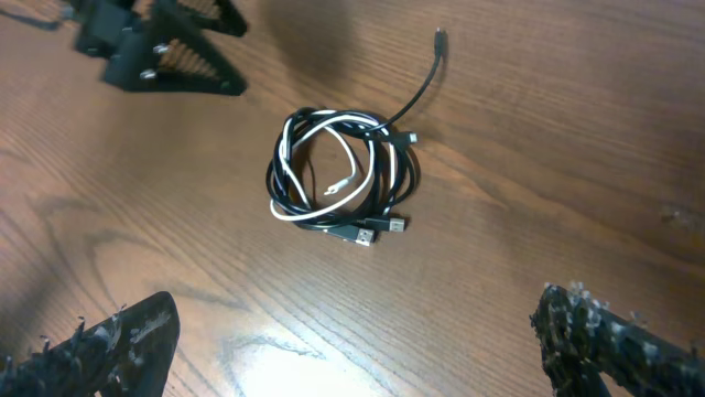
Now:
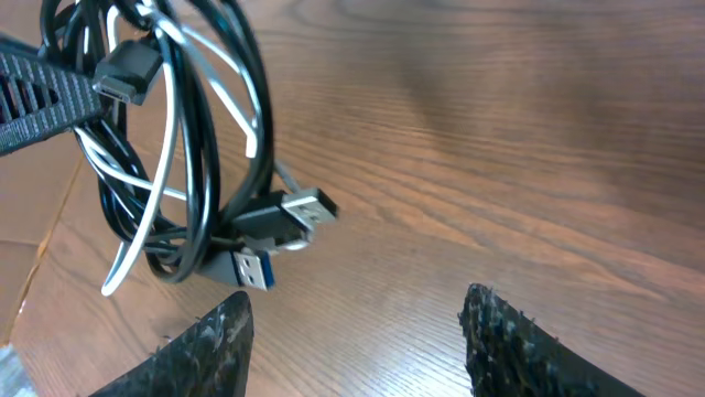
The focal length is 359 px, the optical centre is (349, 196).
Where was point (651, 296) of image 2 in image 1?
[502, 206]
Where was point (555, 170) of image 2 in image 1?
[459, 108]
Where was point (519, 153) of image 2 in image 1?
[435, 90]
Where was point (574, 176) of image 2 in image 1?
[471, 115]
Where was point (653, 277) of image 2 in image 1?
[506, 193]
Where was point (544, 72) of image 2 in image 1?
[468, 30]
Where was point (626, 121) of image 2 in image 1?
[515, 81]
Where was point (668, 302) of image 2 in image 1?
[510, 211]
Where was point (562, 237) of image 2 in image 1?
[453, 159]
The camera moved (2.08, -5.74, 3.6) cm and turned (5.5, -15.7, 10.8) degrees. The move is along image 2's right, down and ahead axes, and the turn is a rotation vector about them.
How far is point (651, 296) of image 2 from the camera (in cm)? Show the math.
Match in image 1: (502, 206)
Lens distortion: small
With the camera's turn undone = (502, 206) rotated by (-5.5, 15.7, -10.8) degrees = (640, 201)
Disparity in y = 201 − 296 = -95 px
Pixels from centre = 201 − 196 = 5 px
Depth = (focal length × move down − pixels from centre × move ahead) ÷ disparity = (359 × (-5.74) − 5 × 3.6) ÷ (-95) = (-2060.66 − 18) ÷ (-95) = -2078.66 ÷ (-95) = 21.9 cm
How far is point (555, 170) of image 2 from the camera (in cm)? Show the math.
Match in image 1: (459, 108)
Lens distortion: small
With the camera's turn undone = (459, 108) rotated by (-5.5, 15.7, -10.8) degrees = (557, 104)
Disparity in y = 104 − 170 = -66 px
Pixels from centre = 104 − 196 = -92 px
Depth = (focal length × move down − pixels from centre × move ahead) ÷ disparity = (359 × (-5.74) − (-92) × 3.6) ÷ (-66) = (-2060.66 − (-331.2)) ÷ (-66) = -1729.46 ÷ (-66) = 26.2 cm
